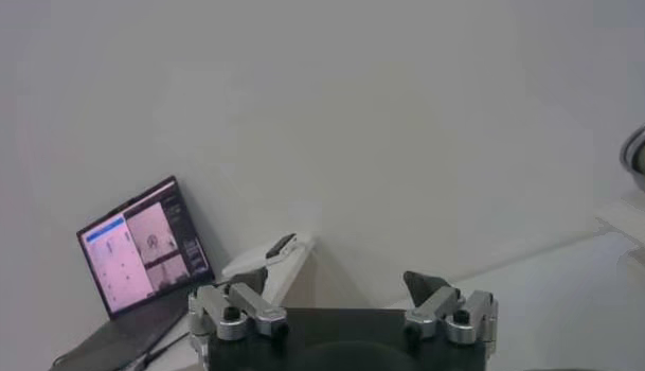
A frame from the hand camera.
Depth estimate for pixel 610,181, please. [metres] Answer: 0.576 metres
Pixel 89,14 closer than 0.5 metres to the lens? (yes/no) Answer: no
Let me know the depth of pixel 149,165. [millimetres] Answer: 836 millimetres
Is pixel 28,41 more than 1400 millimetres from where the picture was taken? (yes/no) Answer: no
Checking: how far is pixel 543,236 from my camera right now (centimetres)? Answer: 61.9 centimetres
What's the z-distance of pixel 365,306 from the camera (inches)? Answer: 29.5 inches
